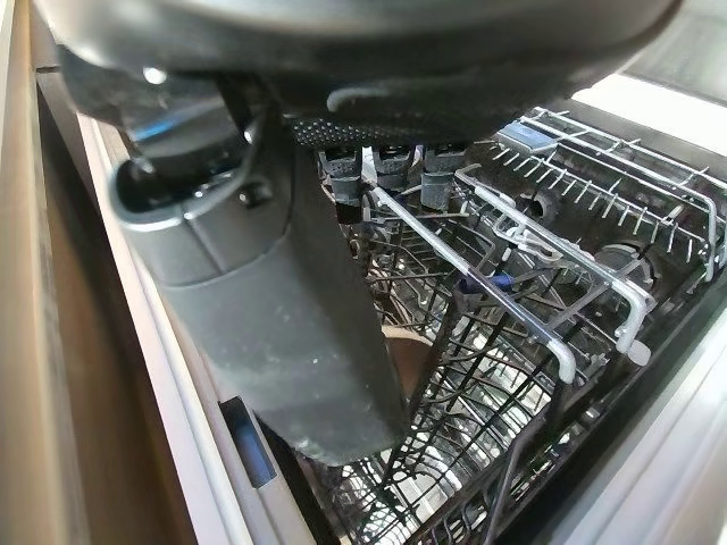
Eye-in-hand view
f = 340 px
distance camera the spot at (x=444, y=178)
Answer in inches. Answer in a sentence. Seen from the camera, the spot at (x=444, y=178) lies at a depth of 6.1 inches.
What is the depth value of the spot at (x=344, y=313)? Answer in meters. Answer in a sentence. From the lens, the spot at (x=344, y=313) is about 0.076 meters away.
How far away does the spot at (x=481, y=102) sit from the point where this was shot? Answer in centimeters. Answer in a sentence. The spot at (x=481, y=102) sits 6.2 centimeters from the camera.
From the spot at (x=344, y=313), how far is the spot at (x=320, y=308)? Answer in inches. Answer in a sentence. Taking depth into account, the spot at (x=344, y=313) and the spot at (x=320, y=308) are 0.3 inches apart.
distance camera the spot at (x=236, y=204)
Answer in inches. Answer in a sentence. The distance from the camera to the spot at (x=236, y=204) is 2.1 inches.
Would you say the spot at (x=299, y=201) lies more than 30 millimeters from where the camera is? yes
